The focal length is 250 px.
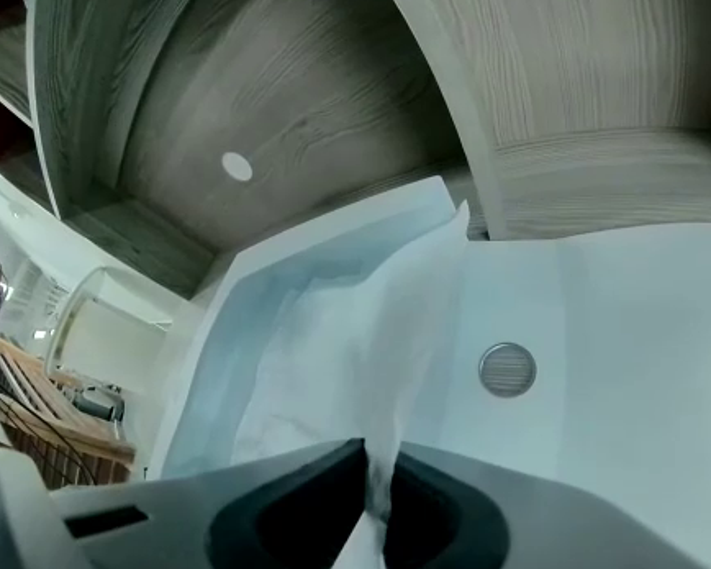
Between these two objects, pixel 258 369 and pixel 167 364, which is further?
pixel 167 364

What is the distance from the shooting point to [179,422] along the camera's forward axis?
0.516 feet

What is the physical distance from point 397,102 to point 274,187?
0.211 m

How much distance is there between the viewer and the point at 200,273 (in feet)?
1.774

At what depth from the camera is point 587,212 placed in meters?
0.122

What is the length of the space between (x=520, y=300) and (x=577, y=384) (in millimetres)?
54

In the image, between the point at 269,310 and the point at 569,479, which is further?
the point at 269,310

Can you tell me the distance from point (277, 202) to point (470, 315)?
13.22 inches

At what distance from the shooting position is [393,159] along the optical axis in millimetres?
264

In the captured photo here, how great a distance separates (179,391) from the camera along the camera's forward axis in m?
0.181

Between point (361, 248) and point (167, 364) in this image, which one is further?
point (167, 364)

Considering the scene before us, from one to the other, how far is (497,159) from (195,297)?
0.594m

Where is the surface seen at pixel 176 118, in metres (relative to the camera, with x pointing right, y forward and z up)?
(-0.240, 0.266, 0.229)

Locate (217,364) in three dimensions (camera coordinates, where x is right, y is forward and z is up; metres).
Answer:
(-0.123, 0.195, -0.068)

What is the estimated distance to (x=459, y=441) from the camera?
10.2 centimetres

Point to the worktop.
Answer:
[690, 382]

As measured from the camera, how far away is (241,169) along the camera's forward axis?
13.03 inches

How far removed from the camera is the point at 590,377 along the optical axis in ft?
0.274
